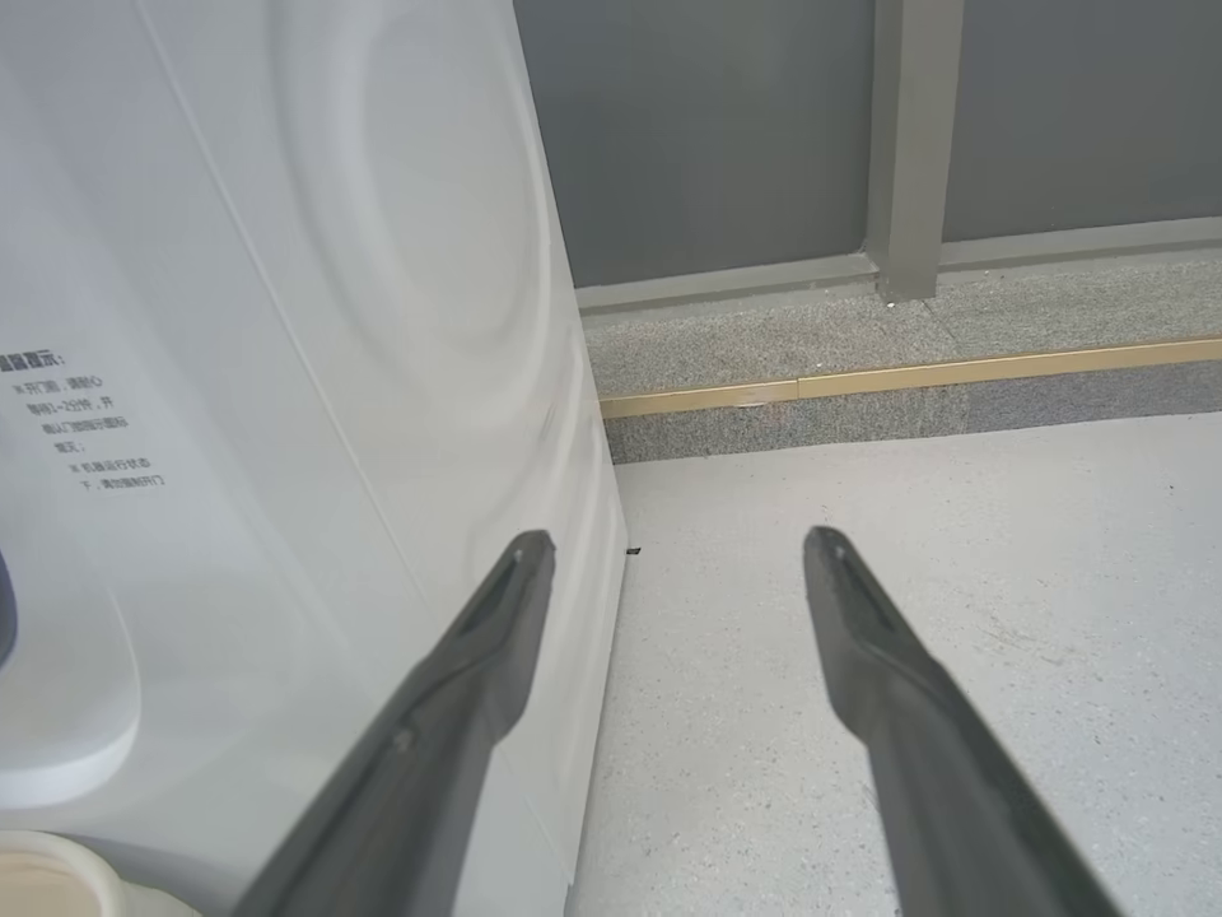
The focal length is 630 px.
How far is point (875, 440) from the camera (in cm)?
90.2
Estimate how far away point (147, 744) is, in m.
0.273
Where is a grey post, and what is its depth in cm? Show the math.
Position in the image: (905, 142)
Endpoints: (871, 148), (950, 151)
Size in pixels = √((950 − 871)² + (151 − 148)²) = 79 px
Real size ≈ 10.8 cm
Depth = focal length × real size / size in pixels = 630 × 10.8 / 79 = 86.1 cm
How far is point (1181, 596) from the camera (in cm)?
61.1
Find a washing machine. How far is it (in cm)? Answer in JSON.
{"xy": [232, 403], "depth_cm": 18.8}
